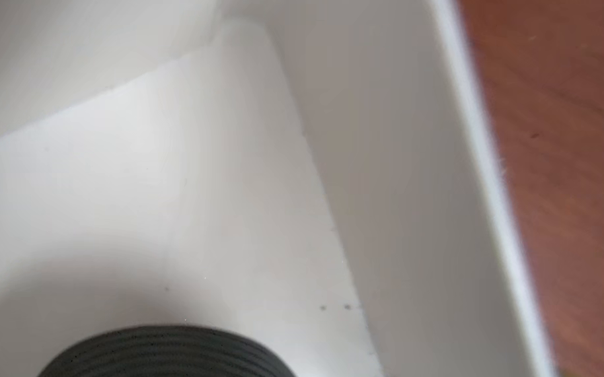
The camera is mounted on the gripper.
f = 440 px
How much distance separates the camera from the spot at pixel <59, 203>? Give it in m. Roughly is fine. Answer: 0.10 metres or so.
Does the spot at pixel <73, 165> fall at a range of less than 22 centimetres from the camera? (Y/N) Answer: Y.
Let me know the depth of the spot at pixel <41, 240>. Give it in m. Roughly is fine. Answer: Approximately 0.10 metres.
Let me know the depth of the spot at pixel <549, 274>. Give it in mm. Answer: 208 millimetres.
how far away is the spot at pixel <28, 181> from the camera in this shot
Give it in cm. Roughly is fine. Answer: That's 10 centimetres.
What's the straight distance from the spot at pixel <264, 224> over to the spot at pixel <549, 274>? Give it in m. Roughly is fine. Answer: That's roughly 0.14 metres.
